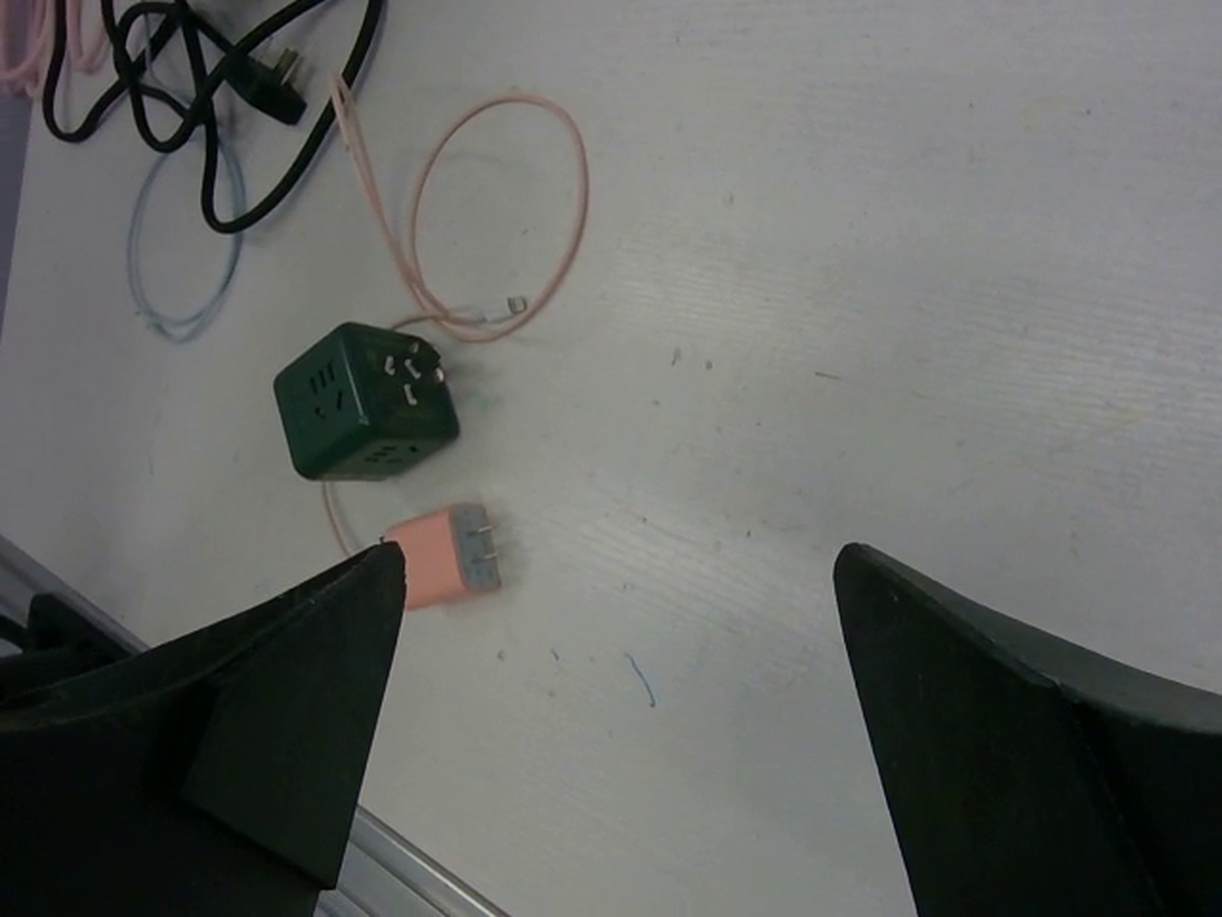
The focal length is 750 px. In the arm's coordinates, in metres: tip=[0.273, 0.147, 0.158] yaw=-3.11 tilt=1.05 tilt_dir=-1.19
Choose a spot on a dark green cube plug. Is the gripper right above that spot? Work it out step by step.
Dark green cube plug: at (363, 400)
Spot straight below the gripper: (827, 544)
Gap right in the picture ≈ -0.181 m
Gap up in the picture ≈ 0.061 m
Picture right, in the arm's axes = (cos(yaw), sin(yaw)) = (cos(-3.11), sin(-3.11)) = (-1.000, -0.032)
Picture up, in the arm's axes = (-sin(yaw), cos(yaw)) = (0.032, -1.000)
Move = gap right × picture right + gap up × picture up = -0.181 × (-1.000, -0.032) + 0.061 × (0.032, -1.000) = (0.183, -0.055) m
Goal = tip + move = (0.273, 0.147) + (0.183, -0.055) = (0.456, 0.092) m
Length of the move = √(0.183² + (-0.055)²) = 0.191 m
Lined up (within 0.02 m)? 0.191 ≥ 0.02, so no
